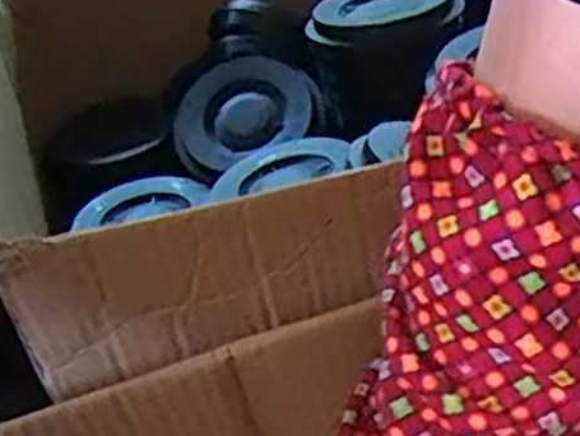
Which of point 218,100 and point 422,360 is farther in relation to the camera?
point 218,100

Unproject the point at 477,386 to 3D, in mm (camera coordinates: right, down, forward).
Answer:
(68, 61, 303)

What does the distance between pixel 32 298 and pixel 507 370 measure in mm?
222

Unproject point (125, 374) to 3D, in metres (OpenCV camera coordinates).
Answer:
(-0.081, 0.078, 0.435)

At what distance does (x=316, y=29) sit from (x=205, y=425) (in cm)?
37.5

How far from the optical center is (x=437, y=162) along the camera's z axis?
302 mm

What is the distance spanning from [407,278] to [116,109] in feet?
1.83

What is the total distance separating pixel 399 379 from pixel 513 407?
1.78 inches

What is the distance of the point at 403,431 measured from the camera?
31.9cm

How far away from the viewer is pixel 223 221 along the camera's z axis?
1.317 feet

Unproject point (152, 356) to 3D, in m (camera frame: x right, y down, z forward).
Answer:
(-0.068, 0.069, 0.433)

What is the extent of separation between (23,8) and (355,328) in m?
0.44

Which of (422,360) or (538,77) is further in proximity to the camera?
(422,360)

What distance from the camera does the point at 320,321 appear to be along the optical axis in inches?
15.86

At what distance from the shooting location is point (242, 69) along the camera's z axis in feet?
2.42

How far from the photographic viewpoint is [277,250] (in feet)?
1.35

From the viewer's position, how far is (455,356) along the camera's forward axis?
30.3 cm

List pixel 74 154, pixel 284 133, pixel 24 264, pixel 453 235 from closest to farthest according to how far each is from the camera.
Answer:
pixel 453 235, pixel 24 264, pixel 284 133, pixel 74 154

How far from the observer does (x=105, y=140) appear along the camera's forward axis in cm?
82.7

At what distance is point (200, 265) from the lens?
410 millimetres

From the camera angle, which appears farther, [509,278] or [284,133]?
[284,133]

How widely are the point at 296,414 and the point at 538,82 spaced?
0.22 m

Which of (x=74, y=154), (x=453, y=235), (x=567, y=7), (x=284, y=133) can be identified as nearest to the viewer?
(x=567, y=7)
